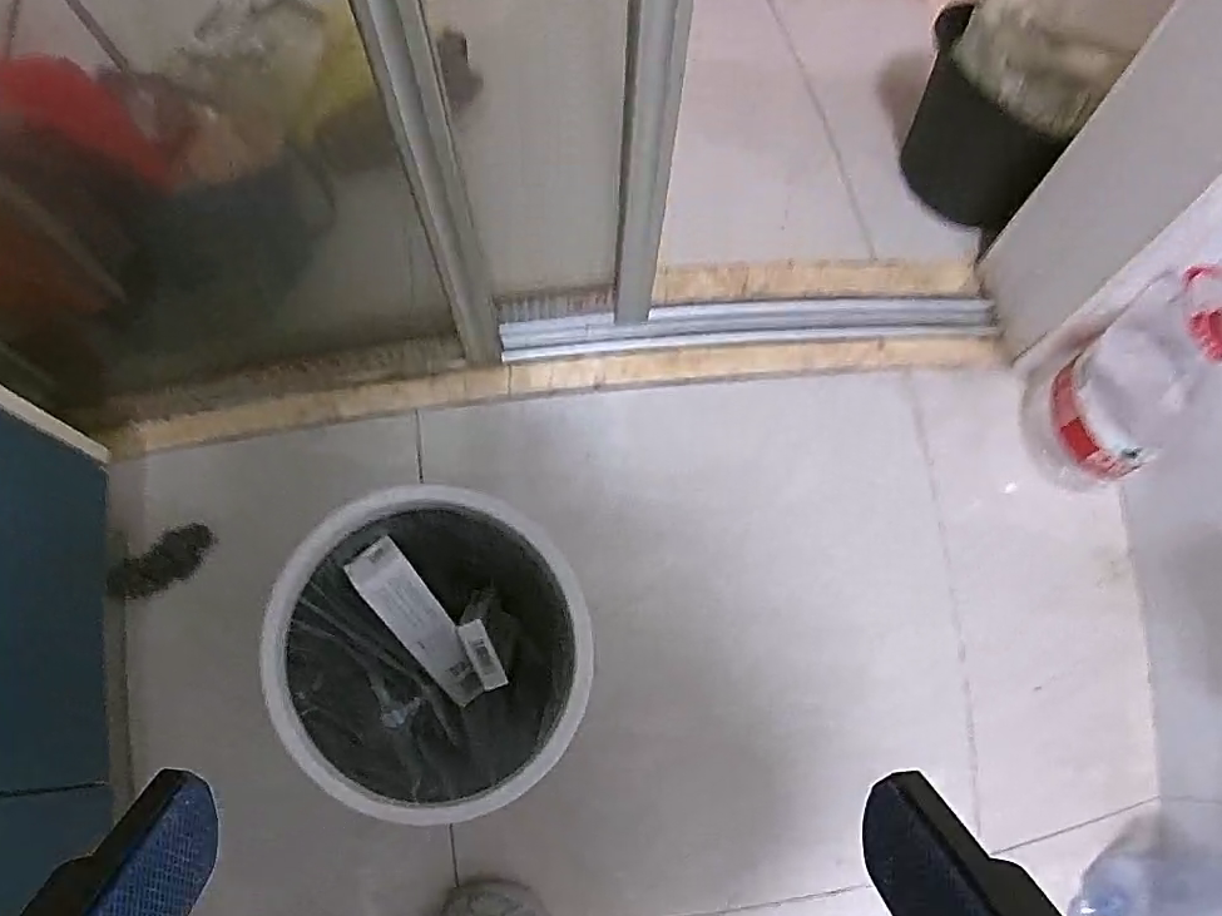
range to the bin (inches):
23
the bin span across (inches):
10
